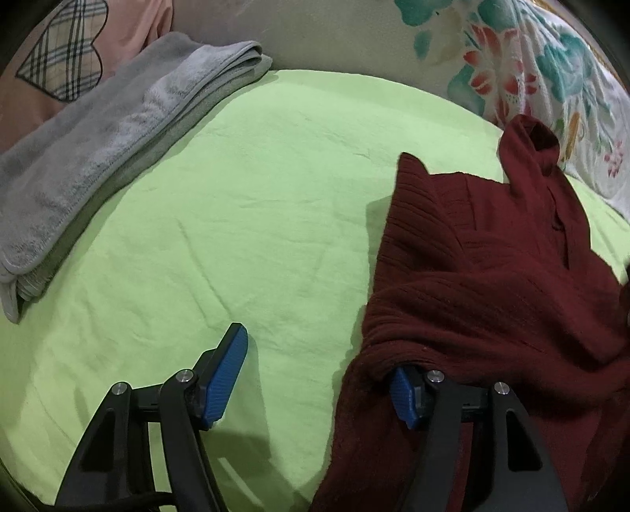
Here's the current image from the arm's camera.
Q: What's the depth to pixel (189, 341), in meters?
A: 0.126 meters
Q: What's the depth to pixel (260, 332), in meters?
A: 0.131 meters
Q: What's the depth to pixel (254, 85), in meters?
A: 0.281 meters
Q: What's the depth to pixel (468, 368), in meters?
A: 0.101 meters
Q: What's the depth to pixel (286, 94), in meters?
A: 0.266 meters
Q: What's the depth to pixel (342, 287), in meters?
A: 0.148 meters
